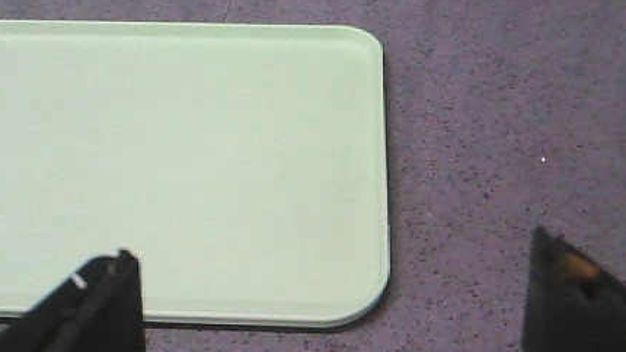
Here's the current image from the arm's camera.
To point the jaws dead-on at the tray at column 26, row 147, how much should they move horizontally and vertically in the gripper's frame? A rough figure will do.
left 0.19 m / down 0.11 m
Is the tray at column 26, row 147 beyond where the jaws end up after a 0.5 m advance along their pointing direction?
no
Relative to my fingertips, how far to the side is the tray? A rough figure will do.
left 0.19 m
